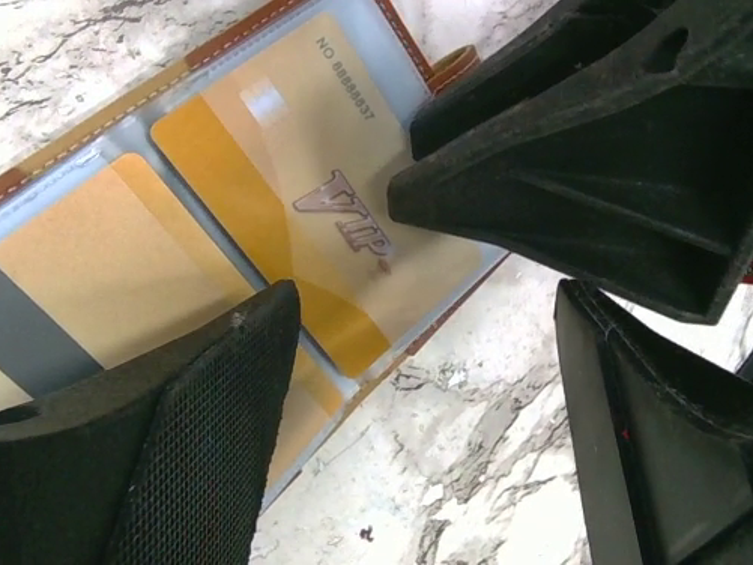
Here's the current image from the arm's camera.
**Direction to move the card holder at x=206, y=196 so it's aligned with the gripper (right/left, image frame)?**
right

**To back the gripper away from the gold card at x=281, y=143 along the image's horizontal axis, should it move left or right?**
right

